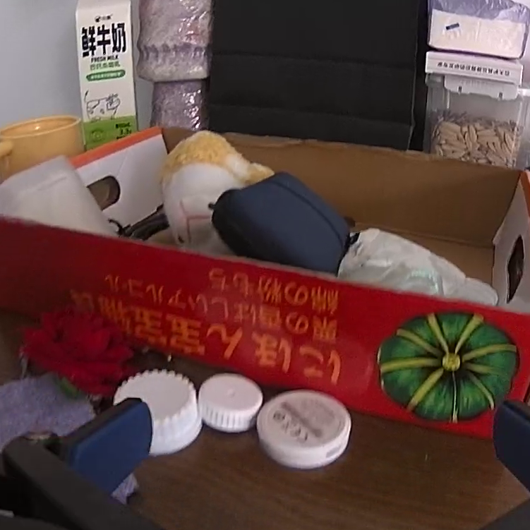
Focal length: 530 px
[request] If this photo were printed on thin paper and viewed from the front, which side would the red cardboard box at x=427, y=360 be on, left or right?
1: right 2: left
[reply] 1
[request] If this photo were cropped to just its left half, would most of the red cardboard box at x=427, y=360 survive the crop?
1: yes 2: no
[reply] 2
